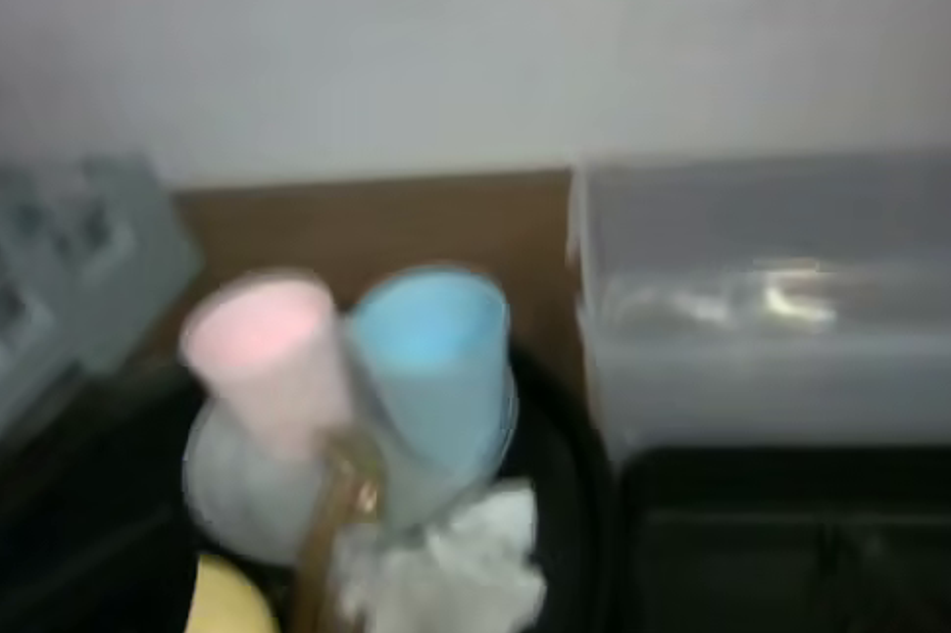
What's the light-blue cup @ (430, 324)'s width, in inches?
Somewhere near 2.8 in.
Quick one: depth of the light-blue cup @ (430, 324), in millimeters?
Close to 356 mm.
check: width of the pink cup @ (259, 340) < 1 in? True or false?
false
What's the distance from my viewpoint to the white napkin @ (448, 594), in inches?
About 10.1 in from the camera.
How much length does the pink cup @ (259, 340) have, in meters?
close to 0.104 m
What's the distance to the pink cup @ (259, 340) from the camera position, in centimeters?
It's roughly 35.8 cm from the lens.
